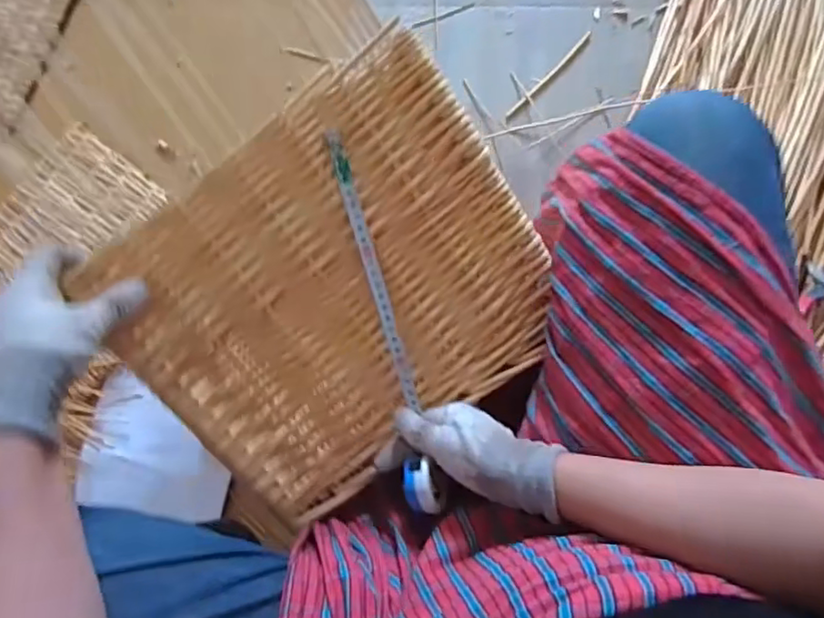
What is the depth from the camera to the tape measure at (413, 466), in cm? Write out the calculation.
Edge pixels: (332, 131), (430, 515)
Actual size across the view ≈ 33.5 cm
Apparent size = √((430 - 332)² + (515 - 131)²) = 396 px
Focal length ≈ 610 px
Distance from the camera = focal length · actual size / apparent size = 610 · 33.5 / 396 = 51.6 cm
